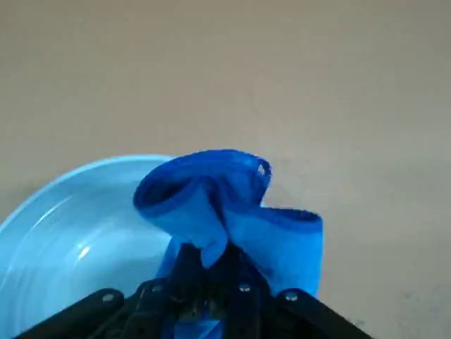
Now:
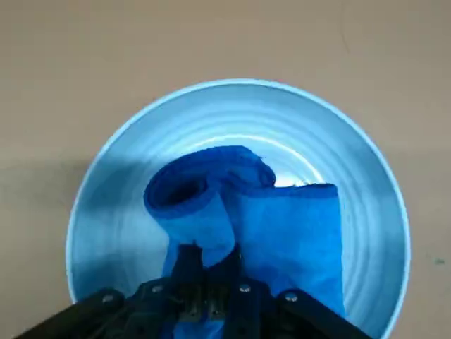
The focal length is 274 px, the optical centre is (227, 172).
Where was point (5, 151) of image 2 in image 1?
out of view
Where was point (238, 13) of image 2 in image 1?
[151, 84]
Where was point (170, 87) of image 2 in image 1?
[85, 157]
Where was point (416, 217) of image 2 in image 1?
[334, 277]
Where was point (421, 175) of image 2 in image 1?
[337, 234]
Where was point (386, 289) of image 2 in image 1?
out of view
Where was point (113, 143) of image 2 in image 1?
[13, 221]
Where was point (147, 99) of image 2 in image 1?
[63, 169]
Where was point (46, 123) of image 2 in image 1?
out of view
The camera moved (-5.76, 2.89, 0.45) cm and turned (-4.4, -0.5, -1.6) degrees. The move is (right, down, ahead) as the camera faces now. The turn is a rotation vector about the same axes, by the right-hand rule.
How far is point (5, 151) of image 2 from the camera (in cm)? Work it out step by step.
In image 1: out of view, so can't triangulate
Estimated depth ≈ 17.6 cm
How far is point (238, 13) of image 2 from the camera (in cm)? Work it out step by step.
In image 1: (151, 84)
Lens distortion: small
With the camera's turn undone = (151, 84) rotated by (4.4, 0.5, 1.6) degrees = (154, 58)
Parallax in x = 154 - 238 = -84 px
Pixels from centre = 154 - 227 = -73 px
Depth = (focal length × move right - pixels from centre × move ahead) / parallax = (274 × (-5.76) - (-73) × 0.45) / (-84) = (-1578.24 - (-32.85)) / (-84) = -1545.39 / (-84) = 18.4 cm
